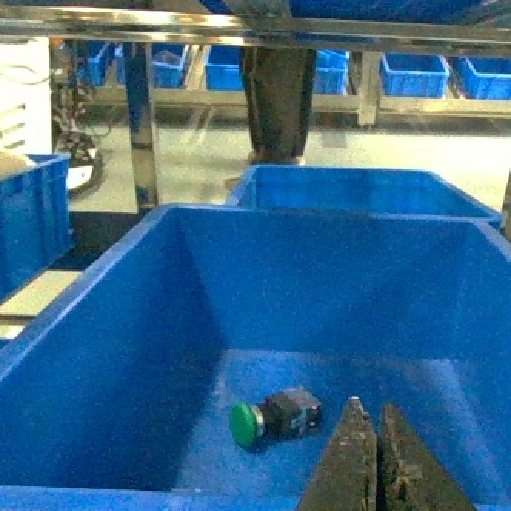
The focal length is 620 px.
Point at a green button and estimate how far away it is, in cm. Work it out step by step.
Location: (243, 420)
Opposite edges: (237, 404), (251, 446)
Span in pixels = sqrt((251 - 237)**2 + (446 - 404)**2) = 44 px
Actual span ~ 3.9 cm
Distance = focal length * actual span / span in pixels = 620 * 3.9 / 44 = 55.0 cm
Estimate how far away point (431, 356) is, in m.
0.709
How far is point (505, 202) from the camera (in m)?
1.069
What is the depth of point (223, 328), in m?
0.710
